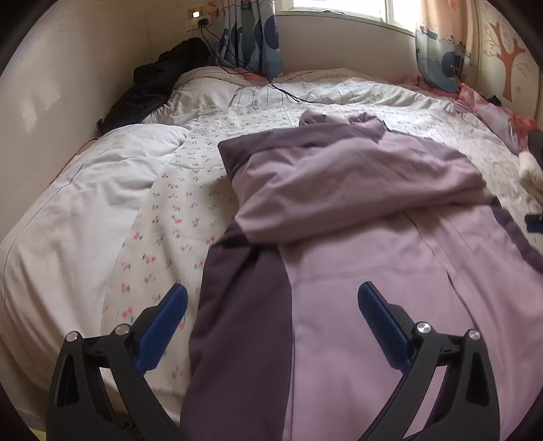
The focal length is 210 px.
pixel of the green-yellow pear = no green-yellow pear in view
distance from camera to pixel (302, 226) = 209 mm
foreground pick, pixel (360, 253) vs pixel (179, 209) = pixel (360, 253)
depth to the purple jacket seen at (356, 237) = 206 mm
